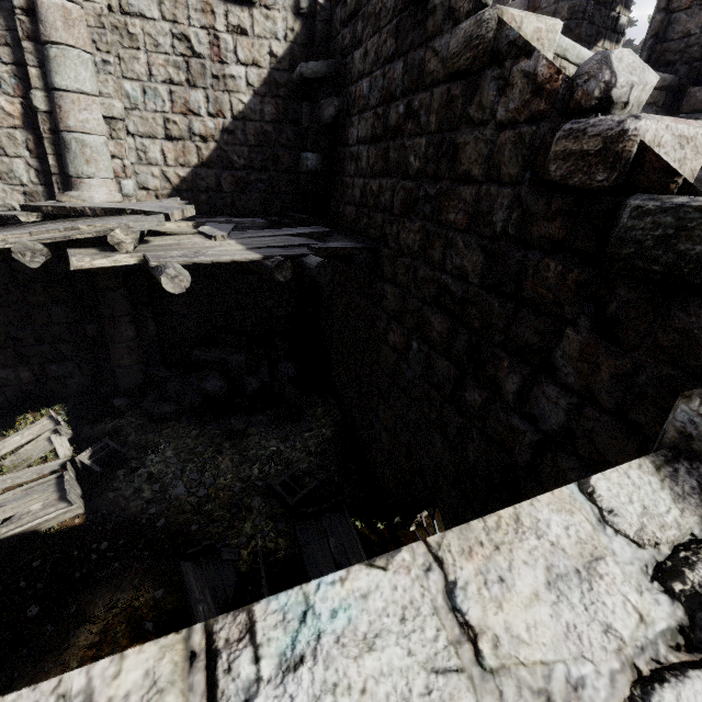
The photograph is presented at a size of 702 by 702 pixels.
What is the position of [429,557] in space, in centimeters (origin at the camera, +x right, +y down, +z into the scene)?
(17, 46, 78)

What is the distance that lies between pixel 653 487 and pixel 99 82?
9218 millimetres

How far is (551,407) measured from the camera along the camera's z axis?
9.61 feet

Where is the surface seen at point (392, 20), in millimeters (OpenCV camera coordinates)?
(556, -4468, 4742)

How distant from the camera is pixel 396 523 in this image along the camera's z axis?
6.01 metres

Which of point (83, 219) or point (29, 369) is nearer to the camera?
point (83, 219)

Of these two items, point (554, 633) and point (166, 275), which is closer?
point (554, 633)

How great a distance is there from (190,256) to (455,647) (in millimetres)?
4486

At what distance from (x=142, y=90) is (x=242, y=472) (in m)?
7.67

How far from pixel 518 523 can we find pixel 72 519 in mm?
7736

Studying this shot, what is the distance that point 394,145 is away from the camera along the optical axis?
16.1ft

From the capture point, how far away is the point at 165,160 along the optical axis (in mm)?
7371

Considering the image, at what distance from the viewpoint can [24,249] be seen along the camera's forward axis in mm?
3838

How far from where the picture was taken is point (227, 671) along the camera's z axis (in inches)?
24.5

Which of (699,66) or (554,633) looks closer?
(554,633)

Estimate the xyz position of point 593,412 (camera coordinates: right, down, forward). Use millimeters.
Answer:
(1799, 459, 2600)

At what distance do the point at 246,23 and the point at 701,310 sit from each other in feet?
29.0

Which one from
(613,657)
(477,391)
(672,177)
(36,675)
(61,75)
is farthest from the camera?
(61,75)

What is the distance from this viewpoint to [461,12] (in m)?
3.52

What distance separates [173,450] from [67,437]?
2.20m

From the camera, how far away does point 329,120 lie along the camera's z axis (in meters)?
6.74

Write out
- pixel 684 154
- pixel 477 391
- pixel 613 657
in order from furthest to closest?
pixel 477 391, pixel 684 154, pixel 613 657

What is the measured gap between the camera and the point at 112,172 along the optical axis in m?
6.89
